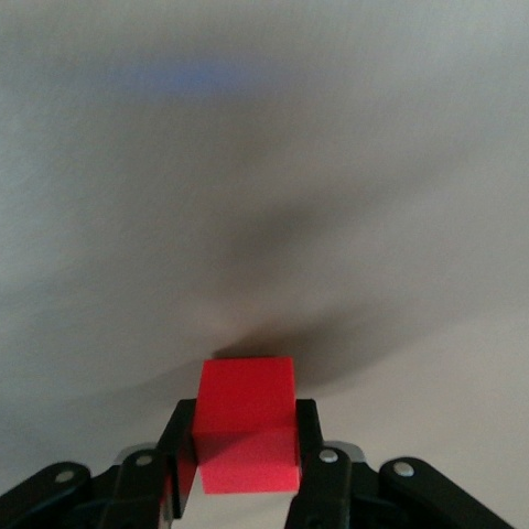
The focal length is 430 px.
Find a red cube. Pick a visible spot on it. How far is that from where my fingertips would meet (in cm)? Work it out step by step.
Where the fingertips would meet: at (246, 421), depth ≈ 16.4 cm
Red cube: at (247, 424), depth ≈ 14.7 cm
Forward = object depth - fingertip depth = 14.7 - 16.4 = -1.7 cm
Right of the fingertips ≈ 0.1 cm
Down from the fingertips ≈ -0.5 cm
Total distance = √(forward² + right² + down²) = √((-1.7)² + 0.1² + (-0.5)²) = 1.8 cm
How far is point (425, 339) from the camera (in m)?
0.179
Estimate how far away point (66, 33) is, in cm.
11.4
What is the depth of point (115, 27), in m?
0.114
